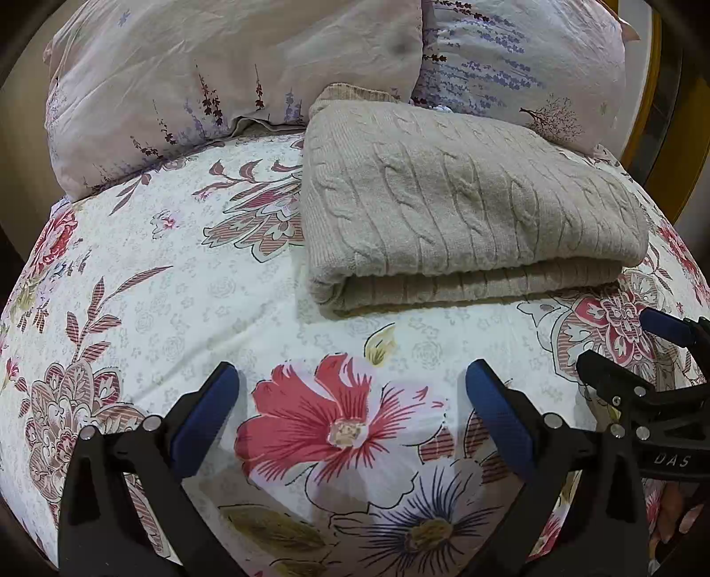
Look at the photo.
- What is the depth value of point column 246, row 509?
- It's 7.2 centimeters away.
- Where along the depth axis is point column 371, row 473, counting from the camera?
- I'd say 8.4 centimeters.
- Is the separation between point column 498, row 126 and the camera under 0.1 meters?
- no
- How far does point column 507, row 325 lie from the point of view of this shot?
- Around 12.8 centimeters.
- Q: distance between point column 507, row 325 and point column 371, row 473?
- roughly 10.0 centimeters
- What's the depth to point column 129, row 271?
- Somewhere near 13.6 centimeters.
